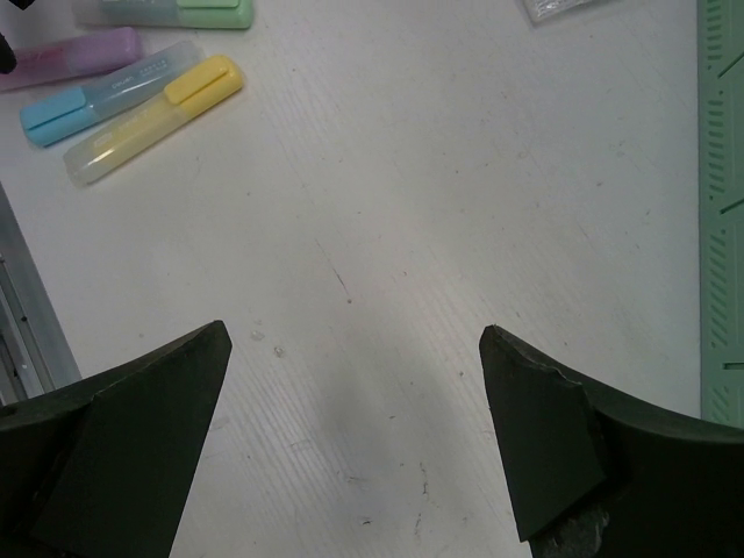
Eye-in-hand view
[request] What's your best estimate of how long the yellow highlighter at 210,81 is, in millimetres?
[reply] 119 millimetres.
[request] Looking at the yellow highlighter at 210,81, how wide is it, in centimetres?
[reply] Around 2 centimetres across.
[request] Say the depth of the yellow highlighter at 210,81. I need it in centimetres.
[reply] Roughly 27 centimetres.
